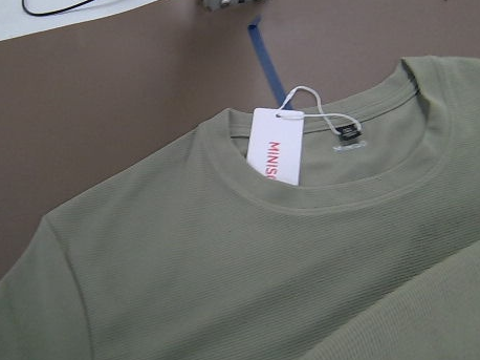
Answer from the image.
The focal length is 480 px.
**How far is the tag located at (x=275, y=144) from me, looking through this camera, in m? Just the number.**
0.384

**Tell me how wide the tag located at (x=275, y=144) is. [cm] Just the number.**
4.0

